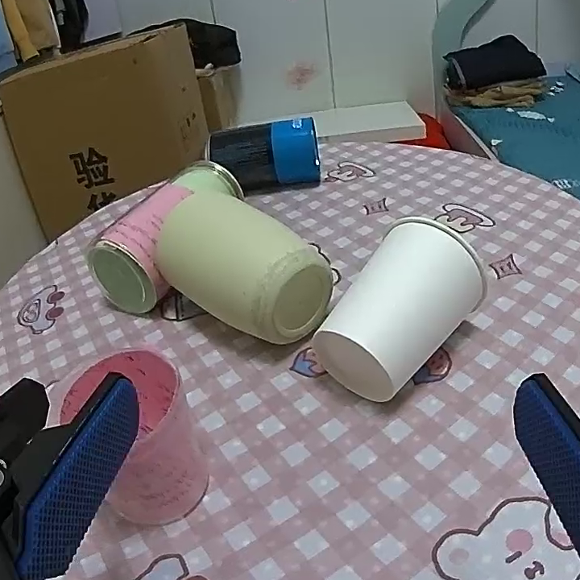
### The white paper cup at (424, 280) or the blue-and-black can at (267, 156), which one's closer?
The white paper cup.

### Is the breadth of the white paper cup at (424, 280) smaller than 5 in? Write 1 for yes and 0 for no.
1

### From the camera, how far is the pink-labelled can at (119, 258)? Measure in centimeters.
Approximately 32.8 cm.

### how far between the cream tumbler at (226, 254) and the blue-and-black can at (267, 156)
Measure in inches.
Approximately 8.2 in.

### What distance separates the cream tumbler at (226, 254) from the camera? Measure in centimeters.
Approximately 29.4 cm.

